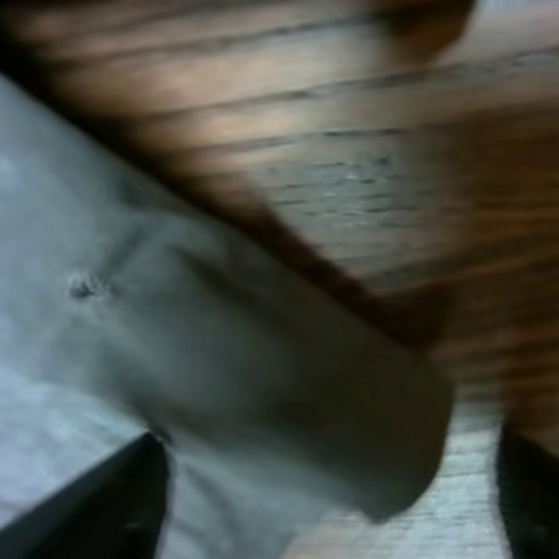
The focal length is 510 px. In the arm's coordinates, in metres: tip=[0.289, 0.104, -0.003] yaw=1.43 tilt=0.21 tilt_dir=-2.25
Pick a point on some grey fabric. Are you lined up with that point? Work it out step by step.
Grey fabric: at (69, 317)
Spot straight below the gripper: (338, 438)
Offset right in the picture ≈ -0.058 m
Offset up in the picture ≈ 0.022 m
Picture right, in the arm's axes = (cos(yaw), sin(yaw)) = (cos(1.43), sin(1.43)) = (0.140, 0.990)
Picture up, in the arm's axes = (-sin(yaw), cos(yaw)) = (-0.990, 0.140)
Move = offset right * picture right + offset up * picture up = -0.058 * (0.140, 0.990) + 0.022 * (-0.990, 0.140) = (-0.030, -0.054) m
Target = tip + move = (0.289, 0.104) + (-0.030, -0.054) = (0.259, 0.050) m
Distance to move = sqrt((-0.030)^2 + (-0.054)^2) = 0.062 m
Lined up (within 0.02 m)? 0.062 >= 0.02, so no
